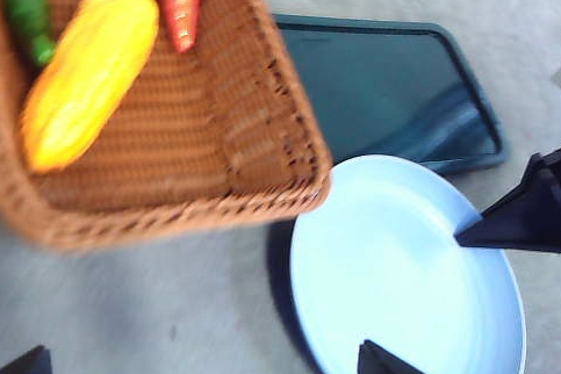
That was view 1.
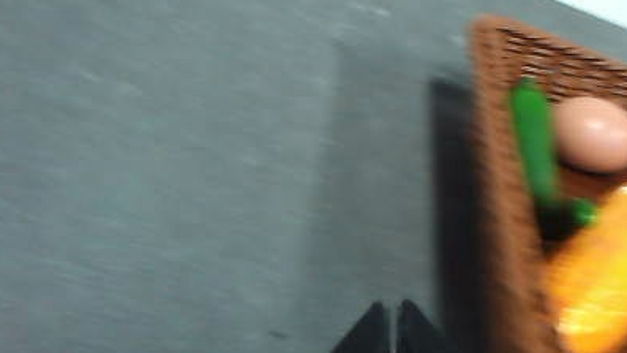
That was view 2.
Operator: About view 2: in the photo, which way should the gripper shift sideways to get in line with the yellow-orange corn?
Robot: Right
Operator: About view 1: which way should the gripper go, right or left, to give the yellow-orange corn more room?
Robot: Right
